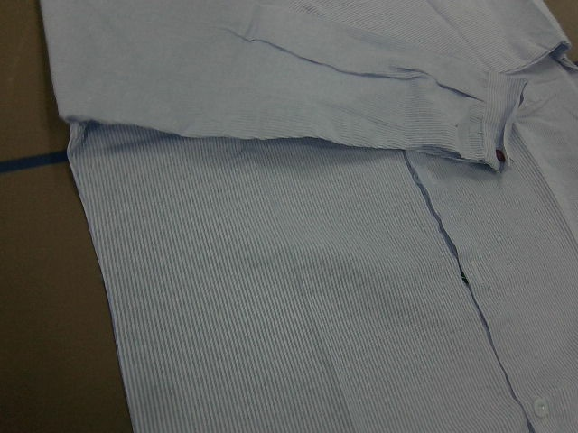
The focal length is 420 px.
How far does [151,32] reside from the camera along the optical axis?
39.2cm

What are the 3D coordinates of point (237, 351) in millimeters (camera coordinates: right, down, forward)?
(-35, 89, 282)

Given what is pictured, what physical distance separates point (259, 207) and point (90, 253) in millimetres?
125

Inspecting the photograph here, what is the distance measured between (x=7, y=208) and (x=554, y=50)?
0.582 m

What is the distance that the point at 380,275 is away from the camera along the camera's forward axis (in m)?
0.328

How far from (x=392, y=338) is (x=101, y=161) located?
25.7 centimetres

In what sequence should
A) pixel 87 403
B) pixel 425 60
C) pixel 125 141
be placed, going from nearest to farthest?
pixel 87 403, pixel 125 141, pixel 425 60

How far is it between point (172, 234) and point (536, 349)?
0.978ft

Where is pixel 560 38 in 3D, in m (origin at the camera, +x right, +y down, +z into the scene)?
(0.319, -0.213, 0.491)

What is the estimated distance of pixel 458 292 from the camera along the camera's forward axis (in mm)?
340

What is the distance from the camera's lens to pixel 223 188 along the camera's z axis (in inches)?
12.94

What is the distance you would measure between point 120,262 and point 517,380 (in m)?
0.307

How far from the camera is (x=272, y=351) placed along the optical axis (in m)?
0.287

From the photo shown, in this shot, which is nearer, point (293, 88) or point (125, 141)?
point (125, 141)

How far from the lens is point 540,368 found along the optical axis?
32.9 centimetres

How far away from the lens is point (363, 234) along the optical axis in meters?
0.342

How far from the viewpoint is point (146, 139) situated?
33.6 centimetres

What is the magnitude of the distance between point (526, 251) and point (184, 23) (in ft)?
1.257

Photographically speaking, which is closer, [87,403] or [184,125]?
[87,403]

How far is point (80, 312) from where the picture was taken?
275 millimetres

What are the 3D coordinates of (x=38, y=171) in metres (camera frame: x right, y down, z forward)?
(-0.187, -0.035, 0.312)

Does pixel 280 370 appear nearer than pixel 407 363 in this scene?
Yes

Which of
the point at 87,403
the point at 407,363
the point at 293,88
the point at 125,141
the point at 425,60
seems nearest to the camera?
the point at 87,403
